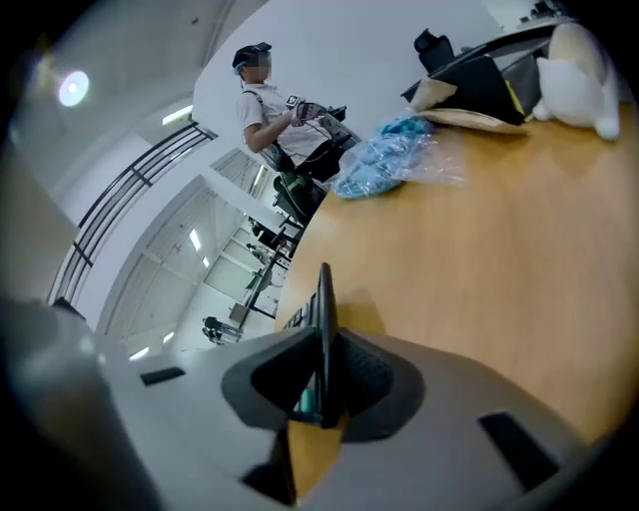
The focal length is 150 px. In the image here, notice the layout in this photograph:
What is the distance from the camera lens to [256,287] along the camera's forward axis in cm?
203.0

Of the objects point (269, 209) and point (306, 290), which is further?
point (269, 209)

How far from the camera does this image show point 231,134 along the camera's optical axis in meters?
1.91

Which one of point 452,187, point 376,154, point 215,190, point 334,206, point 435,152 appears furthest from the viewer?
point 215,190

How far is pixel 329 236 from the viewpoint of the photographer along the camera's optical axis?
1.022 feet

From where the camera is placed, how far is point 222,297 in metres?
3.35

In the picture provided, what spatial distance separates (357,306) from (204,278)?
4395 millimetres

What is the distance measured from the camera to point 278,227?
2372 mm

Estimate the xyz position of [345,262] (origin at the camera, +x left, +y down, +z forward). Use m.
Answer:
(-0.031, 0.011, 0.205)

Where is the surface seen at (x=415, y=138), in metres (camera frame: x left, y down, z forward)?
(-0.141, -0.178, 0.173)

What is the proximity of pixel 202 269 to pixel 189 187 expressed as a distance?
2322 millimetres

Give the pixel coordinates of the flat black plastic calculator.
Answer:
(320, 299)

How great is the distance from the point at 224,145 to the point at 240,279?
3.05 meters

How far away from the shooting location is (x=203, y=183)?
1942mm

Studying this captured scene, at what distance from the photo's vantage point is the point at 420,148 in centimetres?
16.7

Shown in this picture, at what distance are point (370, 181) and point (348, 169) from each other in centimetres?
10.9

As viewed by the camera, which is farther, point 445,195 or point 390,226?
point 390,226

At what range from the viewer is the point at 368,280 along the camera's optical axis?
148mm
